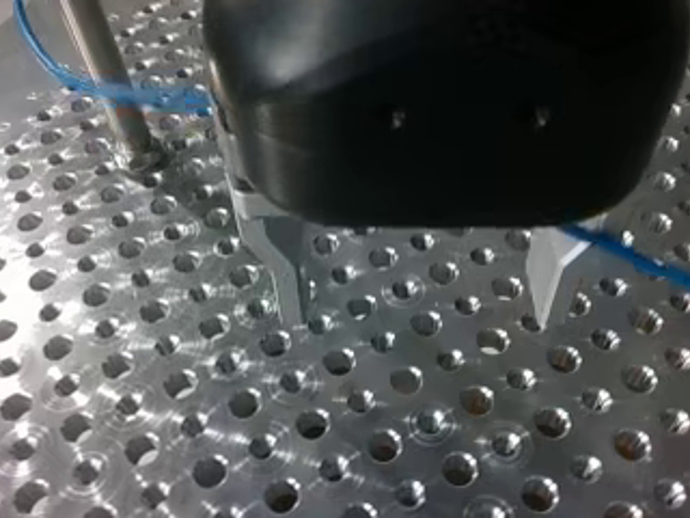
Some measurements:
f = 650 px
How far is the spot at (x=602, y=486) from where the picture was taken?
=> approx. 15.9 cm
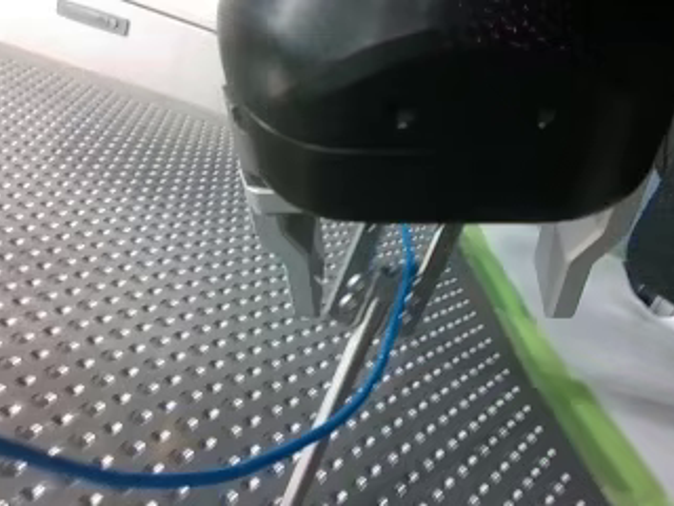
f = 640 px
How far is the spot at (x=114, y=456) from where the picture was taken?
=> approx. 26.4 cm
